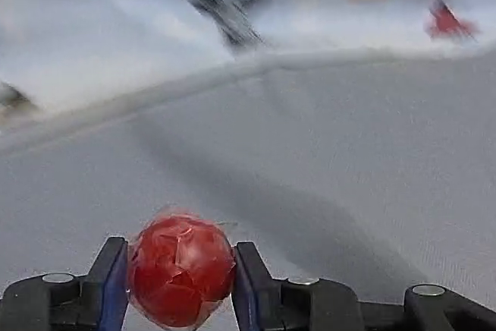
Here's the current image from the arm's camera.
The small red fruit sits 4.9 inches from the camera.
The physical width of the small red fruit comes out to 1.0 inches.
